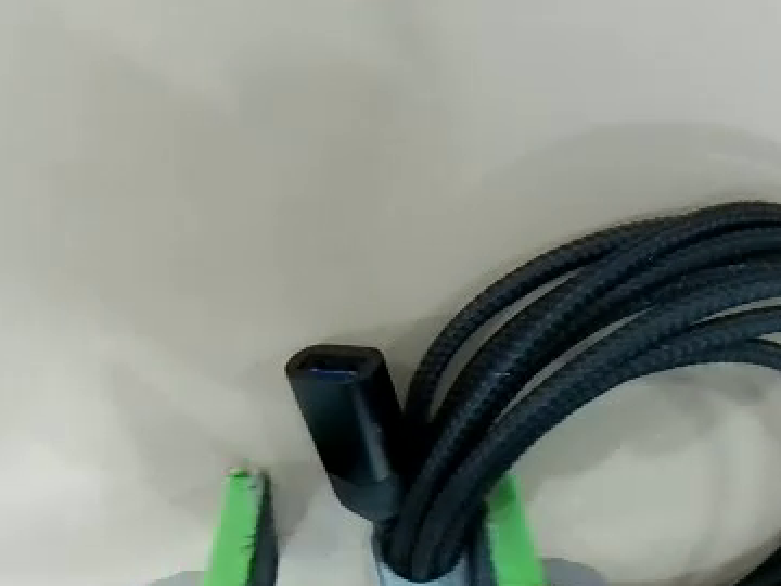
What's the camera's distance to the black connector near (341, 383)?
(A) 85 mm (B) 37 mm (C) 56 mm (D) 129 mm
Answer: (D) 129 mm
The black connector near (341, 383) — how wide is it in reality?
Answer: 16 mm.
